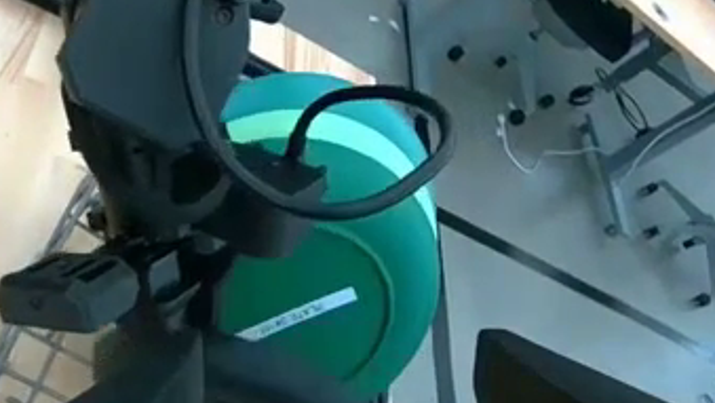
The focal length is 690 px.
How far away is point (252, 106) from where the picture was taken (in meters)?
0.50

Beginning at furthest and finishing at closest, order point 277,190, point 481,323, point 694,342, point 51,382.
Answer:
point 694,342 → point 481,323 → point 51,382 → point 277,190

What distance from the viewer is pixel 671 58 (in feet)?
11.95

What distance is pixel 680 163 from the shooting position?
3.80m

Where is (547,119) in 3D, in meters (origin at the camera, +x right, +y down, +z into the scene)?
(0.889, -0.387, 3.406)

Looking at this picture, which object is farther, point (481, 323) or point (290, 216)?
point (481, 323)

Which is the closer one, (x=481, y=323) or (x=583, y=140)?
(x=481, y=323)

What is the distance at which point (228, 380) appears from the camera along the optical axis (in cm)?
34.7

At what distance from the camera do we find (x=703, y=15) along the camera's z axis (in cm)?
282.4

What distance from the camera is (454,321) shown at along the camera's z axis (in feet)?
7.40

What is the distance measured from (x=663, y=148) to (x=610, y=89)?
53.0 cm

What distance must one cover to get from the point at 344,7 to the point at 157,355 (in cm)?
278.0

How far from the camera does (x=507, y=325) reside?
2422 mm

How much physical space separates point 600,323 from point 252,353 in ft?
8.78

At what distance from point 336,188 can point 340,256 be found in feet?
0.16

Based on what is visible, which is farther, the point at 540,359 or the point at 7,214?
the point at 7,214

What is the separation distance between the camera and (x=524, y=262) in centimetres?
268.5

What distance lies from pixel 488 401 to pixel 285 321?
40.2cm

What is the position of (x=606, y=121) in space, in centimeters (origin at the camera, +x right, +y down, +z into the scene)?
(126.6, -40.7, 371.7)

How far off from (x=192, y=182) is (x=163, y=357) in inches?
8.81

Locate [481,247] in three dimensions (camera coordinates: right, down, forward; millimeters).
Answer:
(444, 173, 2556)

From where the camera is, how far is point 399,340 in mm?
523

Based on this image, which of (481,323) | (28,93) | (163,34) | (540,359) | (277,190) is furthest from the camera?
(481,323)
